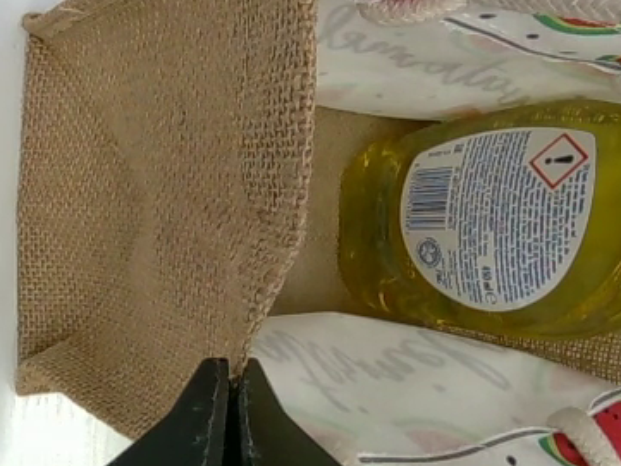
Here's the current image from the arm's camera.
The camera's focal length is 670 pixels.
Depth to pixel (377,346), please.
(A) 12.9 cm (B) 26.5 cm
B
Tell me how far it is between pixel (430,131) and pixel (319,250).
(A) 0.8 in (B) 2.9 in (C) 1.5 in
B
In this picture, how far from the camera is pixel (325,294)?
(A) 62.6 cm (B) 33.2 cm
B
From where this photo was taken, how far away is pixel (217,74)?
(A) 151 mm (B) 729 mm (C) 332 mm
A
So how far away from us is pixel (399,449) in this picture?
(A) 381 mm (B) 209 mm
B
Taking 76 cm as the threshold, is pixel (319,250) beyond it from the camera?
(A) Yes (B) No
B
